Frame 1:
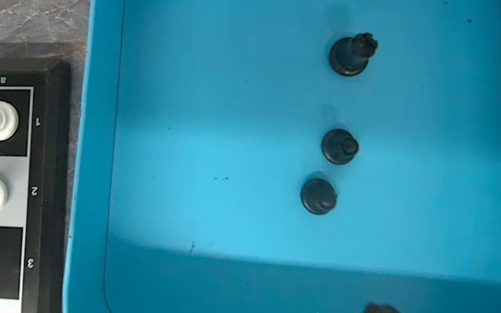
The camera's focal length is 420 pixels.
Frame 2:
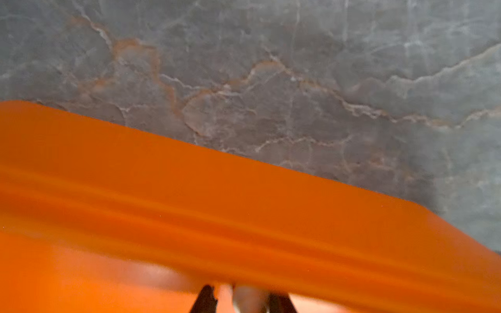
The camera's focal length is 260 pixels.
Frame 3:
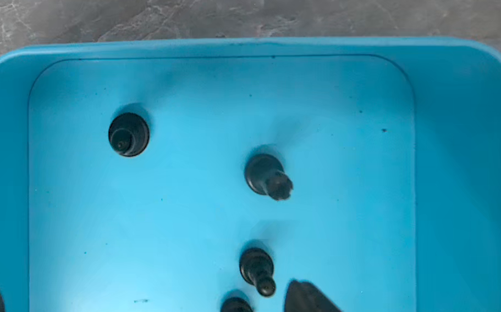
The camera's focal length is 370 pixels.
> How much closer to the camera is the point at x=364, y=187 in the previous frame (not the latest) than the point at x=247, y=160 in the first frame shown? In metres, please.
0.114m
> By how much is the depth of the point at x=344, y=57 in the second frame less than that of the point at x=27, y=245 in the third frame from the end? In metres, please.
0.105m
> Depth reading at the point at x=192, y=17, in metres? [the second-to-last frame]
0.084m
